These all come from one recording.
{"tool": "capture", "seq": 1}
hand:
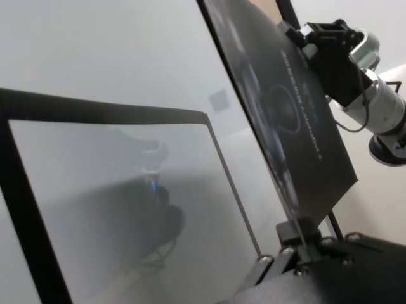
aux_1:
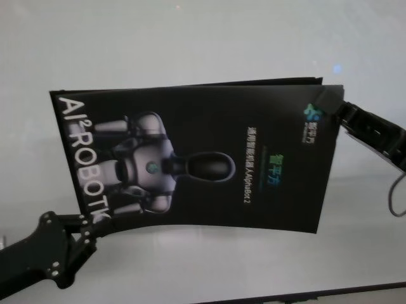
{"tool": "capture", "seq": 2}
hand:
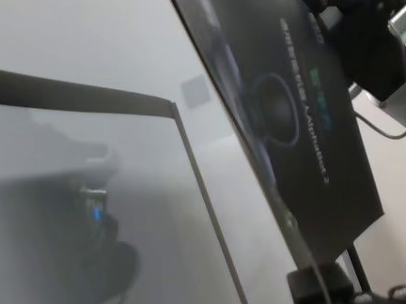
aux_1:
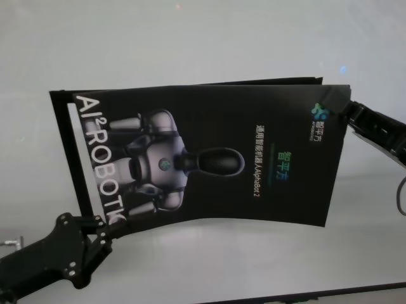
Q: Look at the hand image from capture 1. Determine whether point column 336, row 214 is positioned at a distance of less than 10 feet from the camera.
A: yes
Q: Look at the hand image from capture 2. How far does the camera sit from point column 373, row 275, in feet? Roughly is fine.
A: Approximately 5 feet.
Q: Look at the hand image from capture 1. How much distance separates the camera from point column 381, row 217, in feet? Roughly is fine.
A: About 5 feet.
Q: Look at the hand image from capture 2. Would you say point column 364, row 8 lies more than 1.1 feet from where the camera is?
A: yes
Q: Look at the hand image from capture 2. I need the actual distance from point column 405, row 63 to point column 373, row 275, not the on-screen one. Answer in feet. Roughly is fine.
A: That's roughly 4 feet.
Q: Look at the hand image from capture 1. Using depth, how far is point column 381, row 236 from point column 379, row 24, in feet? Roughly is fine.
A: Straight line: 3 feet.
